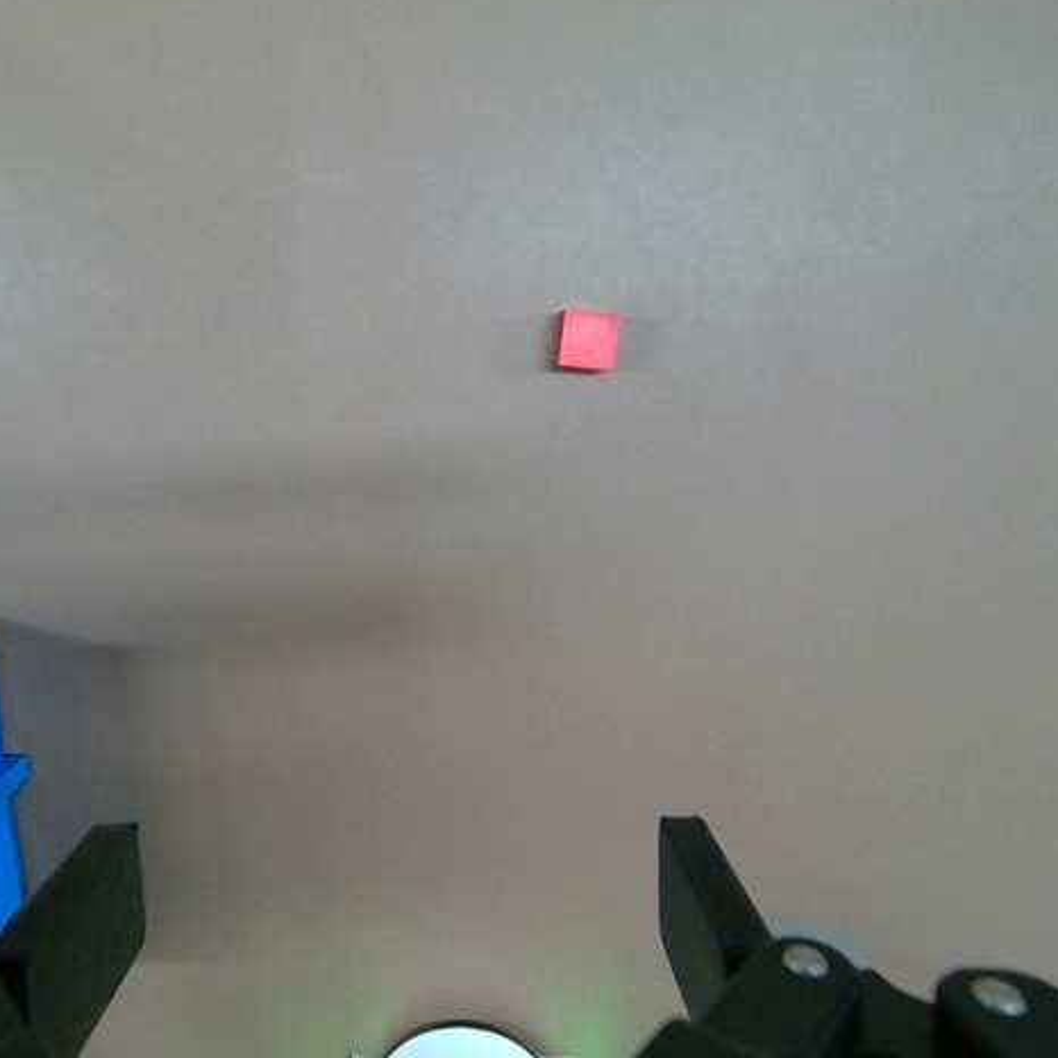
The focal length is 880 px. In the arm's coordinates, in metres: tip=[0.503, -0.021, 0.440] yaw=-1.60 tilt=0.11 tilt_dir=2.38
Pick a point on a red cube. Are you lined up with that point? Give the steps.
Red cube: pixel (589, 337)
Where the gripper would land: (484, 478)
Offset right in the image ≈ 0.067 m
Offset up in the image ≈ 0.093 m
Image right, in the arm's axes = (cos(yaw), sin(yaw)) = (cos(-1.60), sin(-1.60)) = (-0.029, -1.000)
Image up, in the arm's axes = (-sin(yaw), cos(yaw)) = (1.000, -0.029)
Move = offset right × image right + offset up × image up = 0.067 × (-0.029, -1.000) + 0.093 × (1.000, -0.029) = (0.091, -0.070) m
New position = tip + move = (0.503, -0.021) + (0.091, -0.070) = (0.594, -0.091) m
Distance to move = √(0.091² + (-0.070)²) = 0.115 m
Lined up (within 0.02 m)? 0.115 ≥ 0.02, so no
